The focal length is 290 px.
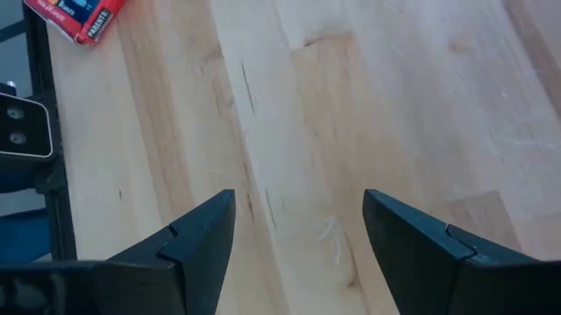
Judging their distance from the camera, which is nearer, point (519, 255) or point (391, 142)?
point (519, 255)

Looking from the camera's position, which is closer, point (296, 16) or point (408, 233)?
point (408, 233)

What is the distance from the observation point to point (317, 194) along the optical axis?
178 millimetres

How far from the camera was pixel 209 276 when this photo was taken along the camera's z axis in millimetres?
77

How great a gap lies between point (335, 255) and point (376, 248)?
0.081 meters

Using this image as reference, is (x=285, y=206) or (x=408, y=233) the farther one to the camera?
(x=285, y=206)

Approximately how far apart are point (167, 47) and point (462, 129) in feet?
0.683

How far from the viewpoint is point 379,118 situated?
178 millimetres

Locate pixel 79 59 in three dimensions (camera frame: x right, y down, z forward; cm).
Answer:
(-16.0, -7.8, 22.7)

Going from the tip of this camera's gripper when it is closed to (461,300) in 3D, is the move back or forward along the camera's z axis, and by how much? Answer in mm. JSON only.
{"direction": "back", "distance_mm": 50}

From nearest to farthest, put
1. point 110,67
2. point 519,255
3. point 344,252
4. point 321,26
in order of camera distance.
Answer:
1. point 519,255
2. point 344,252
3. point 321,26
4. point 110,67

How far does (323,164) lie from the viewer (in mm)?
180

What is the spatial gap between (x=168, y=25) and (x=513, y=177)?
0.250m

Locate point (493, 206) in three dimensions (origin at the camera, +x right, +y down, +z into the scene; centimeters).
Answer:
(12.1, 2.8, 15.9)

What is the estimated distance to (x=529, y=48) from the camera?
16.8cm

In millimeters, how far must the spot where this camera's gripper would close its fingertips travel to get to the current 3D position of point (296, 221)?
72

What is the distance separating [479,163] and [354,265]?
3.68 inches

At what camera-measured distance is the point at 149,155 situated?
20.3 cm

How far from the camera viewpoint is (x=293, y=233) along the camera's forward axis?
178 mm

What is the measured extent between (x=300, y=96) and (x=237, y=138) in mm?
51

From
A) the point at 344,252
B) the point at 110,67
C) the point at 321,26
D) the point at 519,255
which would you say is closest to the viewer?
the point at 519,255

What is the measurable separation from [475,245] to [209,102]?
17.6 cm

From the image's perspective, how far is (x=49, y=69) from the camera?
23.1cm

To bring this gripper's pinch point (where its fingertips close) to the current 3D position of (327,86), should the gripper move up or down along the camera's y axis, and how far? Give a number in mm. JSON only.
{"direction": "up", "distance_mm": 65}

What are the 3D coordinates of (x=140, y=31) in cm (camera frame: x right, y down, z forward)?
(-10.7, -9.8, 22.1)

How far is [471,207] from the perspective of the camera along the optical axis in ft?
0.530

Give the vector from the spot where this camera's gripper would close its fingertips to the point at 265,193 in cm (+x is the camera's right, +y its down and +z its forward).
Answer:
(-1.9, 0.5, 7.5)
